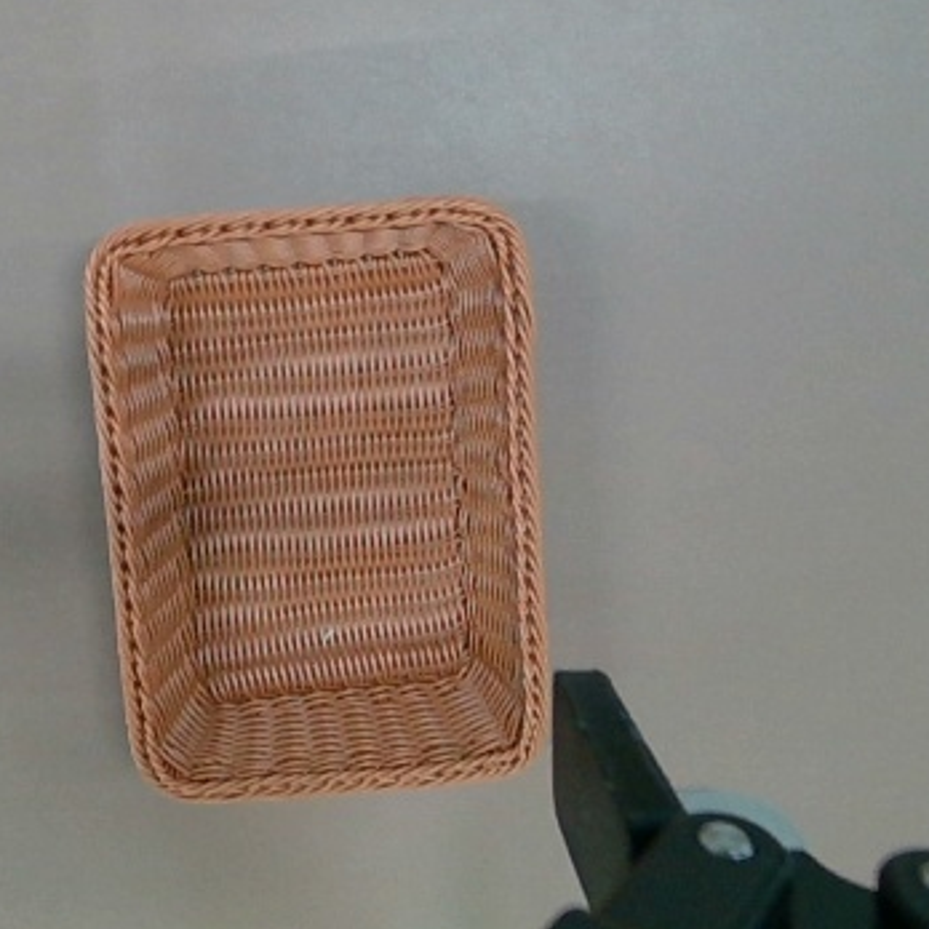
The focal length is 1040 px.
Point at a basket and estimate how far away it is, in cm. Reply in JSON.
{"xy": [316, 372], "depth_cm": 63.1}
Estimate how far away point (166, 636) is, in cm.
61.7
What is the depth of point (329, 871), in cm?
66.2
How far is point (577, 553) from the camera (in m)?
0.64
